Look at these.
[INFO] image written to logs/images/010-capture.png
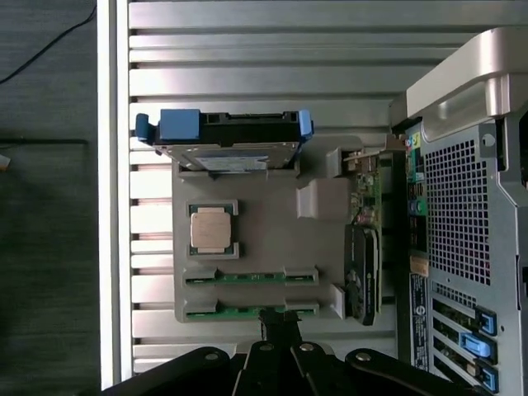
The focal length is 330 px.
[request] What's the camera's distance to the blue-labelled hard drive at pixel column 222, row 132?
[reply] The depth at the blue-labelled hard drive at pixel column 222, row 132 is 22.2 cm.
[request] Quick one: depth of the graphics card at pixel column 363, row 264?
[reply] The photo places the graphics card at pixel column 363, row 264 at a depth of 29.8 cm.
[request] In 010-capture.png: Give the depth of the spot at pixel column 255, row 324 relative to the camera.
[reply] Seen from the camera, the spot at pixel column 255, row 324 lies at a depth of 36.8 cm.
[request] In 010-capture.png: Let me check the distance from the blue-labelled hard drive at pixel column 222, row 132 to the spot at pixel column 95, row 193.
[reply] Between the blue-labelled hard drive at pixel column 222, row 132 and the spot at pixel column 95, row 193, the distance is 116.2 cm.
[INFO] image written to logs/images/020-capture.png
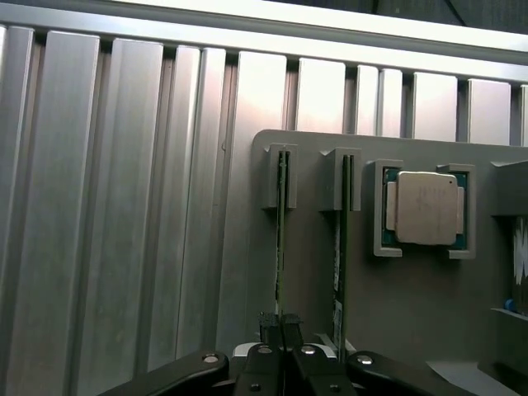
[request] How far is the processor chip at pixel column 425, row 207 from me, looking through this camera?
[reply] In camera coordinates, the processor chip at pixel column 425, row 207 has a depth of 19.4 cm.
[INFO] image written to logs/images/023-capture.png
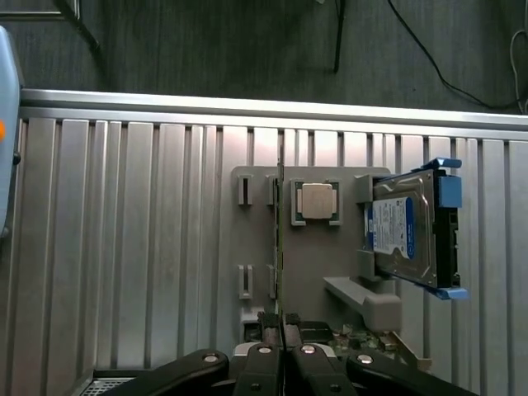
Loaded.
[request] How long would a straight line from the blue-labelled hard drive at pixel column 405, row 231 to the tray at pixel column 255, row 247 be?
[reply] Between the blue-labelled hard drive at pixel column 405, row 231 and the tray at pixel column 255, row 247, the distance is 17.5 cm.
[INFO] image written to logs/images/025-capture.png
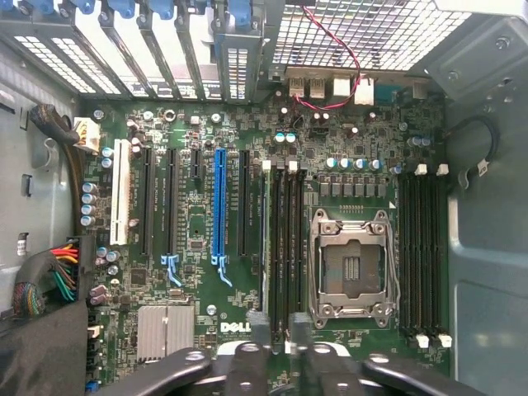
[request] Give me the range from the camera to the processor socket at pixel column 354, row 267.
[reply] From where the picture was taken, the processor socket at pixel column 354, row 267 is about 28.4 cm away.
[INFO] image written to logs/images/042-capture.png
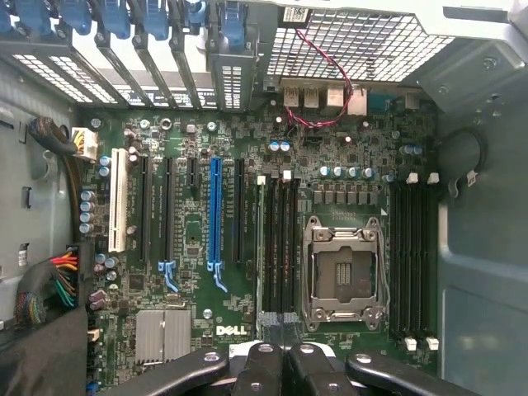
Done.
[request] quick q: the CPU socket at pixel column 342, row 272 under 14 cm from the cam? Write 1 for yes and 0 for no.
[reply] 0
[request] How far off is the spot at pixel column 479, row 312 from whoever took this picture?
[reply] The spot at pixel column 479, row 312 lies at roughly 25.3 cm from the camera.
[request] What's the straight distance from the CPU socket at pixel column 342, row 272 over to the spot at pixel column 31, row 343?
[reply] As the crow flies, the CPU socket at pixel column 342, row 272 to the spot at pixel column 31, row 343 is 23.2 cm.
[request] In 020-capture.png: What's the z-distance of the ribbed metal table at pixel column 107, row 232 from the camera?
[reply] The depth at the ribbed metal table at pixel column 107, row 232 is 19.7 cm.
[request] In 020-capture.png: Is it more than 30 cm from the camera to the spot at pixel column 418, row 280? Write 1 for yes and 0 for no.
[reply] 0
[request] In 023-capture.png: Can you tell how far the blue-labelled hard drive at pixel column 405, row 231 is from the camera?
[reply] The distance from the camera to the blue-labelled hard drive at pixel column 405, row 231 comes out to 31.7 cm.
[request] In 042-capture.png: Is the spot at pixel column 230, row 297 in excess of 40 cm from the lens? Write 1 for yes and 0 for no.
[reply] 0
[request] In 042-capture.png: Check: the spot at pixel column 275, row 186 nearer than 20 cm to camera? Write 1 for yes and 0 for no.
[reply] 0
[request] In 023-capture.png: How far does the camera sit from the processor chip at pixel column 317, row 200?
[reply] From the look of it, the processor chip at pixel column 317, row 200 is 40.2 cm from the camera.
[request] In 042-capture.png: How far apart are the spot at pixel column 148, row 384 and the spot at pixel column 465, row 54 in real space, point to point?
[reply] distance from the spot at pixel column 148, row 384 to the spot at pixel column 465, row 54 is roughly 24.3 cm
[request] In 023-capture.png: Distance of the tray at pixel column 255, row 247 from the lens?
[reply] The tray at pixel column 255, row 247 lies at roughly 40.5 cm from the camera.
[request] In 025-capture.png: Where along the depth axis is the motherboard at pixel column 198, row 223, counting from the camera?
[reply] Seen from the camera, the motherboard at pixel column 198, row 223 lies at a depth of 27.8 cm.
